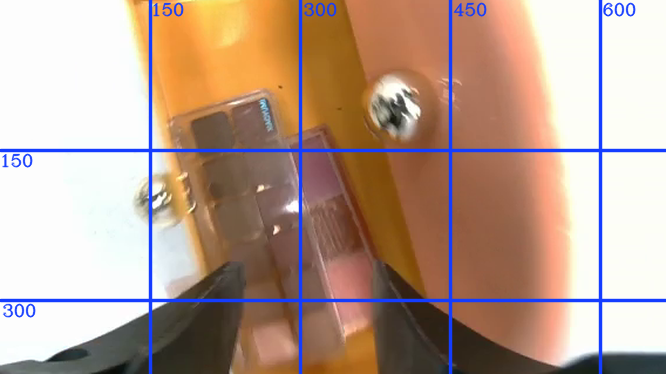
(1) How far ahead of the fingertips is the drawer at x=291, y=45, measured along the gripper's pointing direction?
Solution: 145 mm
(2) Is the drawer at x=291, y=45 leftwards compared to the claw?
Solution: Yes
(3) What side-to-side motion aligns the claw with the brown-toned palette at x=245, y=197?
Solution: 33 mm left
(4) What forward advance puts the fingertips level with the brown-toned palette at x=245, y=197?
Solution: 68 mm
